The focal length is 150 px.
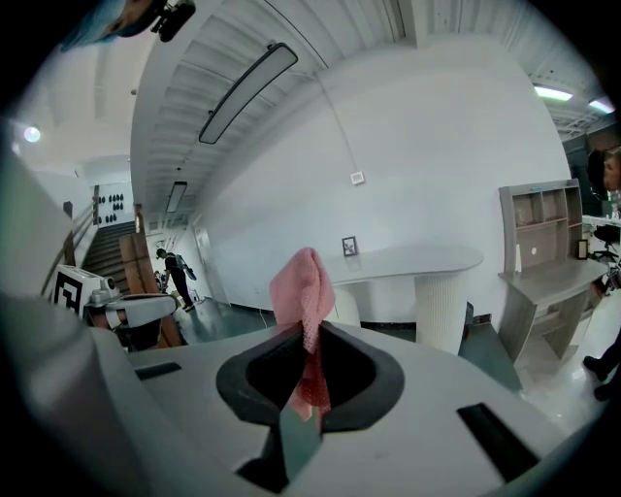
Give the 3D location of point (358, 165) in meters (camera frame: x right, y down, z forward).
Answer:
(0.354, -0.651, 1.026)

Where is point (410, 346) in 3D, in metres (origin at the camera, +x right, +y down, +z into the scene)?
(0.053, 0.052, 0.061)

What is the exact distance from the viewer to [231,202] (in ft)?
6.494

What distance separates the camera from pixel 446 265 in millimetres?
474

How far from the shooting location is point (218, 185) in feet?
6.911

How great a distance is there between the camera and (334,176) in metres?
1.145

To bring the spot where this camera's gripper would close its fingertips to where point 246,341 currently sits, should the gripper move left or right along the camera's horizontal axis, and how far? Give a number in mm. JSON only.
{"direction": "left", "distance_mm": 32}

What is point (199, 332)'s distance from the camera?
6.207 feet

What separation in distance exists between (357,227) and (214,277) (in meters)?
3.219

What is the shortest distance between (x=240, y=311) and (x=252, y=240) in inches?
58.47

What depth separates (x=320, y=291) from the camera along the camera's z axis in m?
0.113

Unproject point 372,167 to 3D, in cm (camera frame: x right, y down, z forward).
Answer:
(44.6, -61.6, 98.0)

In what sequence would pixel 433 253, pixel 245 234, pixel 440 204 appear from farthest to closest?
1. pixel 245 234
2. pixel 440 204
3. pixel 433 253

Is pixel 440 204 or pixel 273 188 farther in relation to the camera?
pixel 273 188

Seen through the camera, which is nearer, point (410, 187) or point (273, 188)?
point (410, 187)

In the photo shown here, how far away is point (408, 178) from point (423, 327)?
96.3 cm

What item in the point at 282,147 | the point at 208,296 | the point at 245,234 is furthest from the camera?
the point at 208,296

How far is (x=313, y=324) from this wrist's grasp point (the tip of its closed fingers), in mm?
14

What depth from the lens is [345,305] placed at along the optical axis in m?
0.861

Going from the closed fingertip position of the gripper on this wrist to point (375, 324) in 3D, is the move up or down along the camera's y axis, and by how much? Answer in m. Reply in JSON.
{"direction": "down", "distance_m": 0.657}

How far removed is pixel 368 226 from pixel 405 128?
80.8 centimetres

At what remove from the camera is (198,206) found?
2738 millimetres

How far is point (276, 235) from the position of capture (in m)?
1.618

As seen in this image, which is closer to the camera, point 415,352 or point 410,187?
point 415,352

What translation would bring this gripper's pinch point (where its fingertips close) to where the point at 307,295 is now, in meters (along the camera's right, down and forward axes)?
(0.002, -0.017, 0.002)

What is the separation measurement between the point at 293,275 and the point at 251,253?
1987 millimetres

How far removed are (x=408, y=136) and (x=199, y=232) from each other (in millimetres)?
4030
